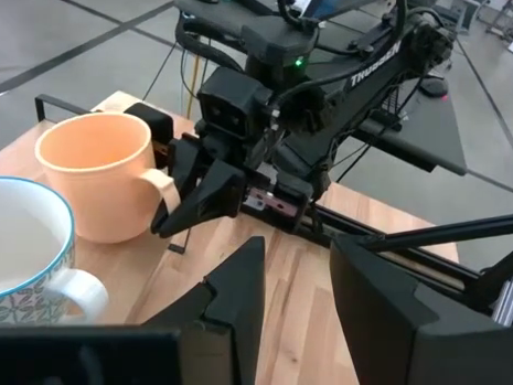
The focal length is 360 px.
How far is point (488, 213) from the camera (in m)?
2.355
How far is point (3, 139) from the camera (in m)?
1.654
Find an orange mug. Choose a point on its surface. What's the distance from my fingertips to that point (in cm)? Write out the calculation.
Where the fingertips would meet: at (299, 252), depth ≈ 11.0 cm
Orange mug: at (95, 149), depth ≈ 30.9 cm
Ahead = object depth - fingertip depth = 30.9 - 11.0 = 19.9 cm
Right of the fingertips ≈ -15.9 cm
Down from the fingertips ≈ -5.5 cm
Straight-line distance = √(ahead² + right² + down²) = √(19.9² + (-15.9)² + (-5.5)²) = 26.1 cm
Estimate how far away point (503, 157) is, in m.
3.067
